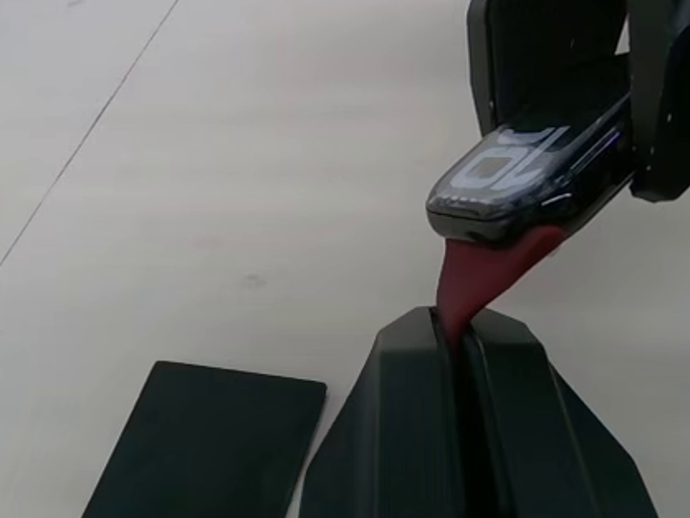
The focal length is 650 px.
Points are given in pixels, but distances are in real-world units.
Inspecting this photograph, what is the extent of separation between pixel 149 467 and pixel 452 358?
0.456ft

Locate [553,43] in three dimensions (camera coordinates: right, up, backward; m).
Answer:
(0.037, 0.039, -0.114)

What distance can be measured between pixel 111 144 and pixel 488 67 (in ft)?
0.734

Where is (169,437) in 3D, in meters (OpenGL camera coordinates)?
(-0.051, -0.052, -0.195)

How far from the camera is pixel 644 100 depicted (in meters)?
0.080

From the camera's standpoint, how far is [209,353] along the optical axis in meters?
0.212

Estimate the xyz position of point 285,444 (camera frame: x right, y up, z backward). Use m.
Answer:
(-0.016, -0.051, -0.182)

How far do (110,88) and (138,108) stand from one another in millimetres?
30

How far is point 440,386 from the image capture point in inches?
2.70

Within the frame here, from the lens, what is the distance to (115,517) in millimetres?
184

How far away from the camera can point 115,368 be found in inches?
8.69

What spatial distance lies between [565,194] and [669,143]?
0.047 ft

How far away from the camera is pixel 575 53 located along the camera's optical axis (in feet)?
0.374

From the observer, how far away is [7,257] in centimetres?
27.4

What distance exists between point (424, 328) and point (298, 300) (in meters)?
0.136

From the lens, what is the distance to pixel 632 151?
0.284 feet

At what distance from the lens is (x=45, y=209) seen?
0.287m

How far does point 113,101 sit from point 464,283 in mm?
281
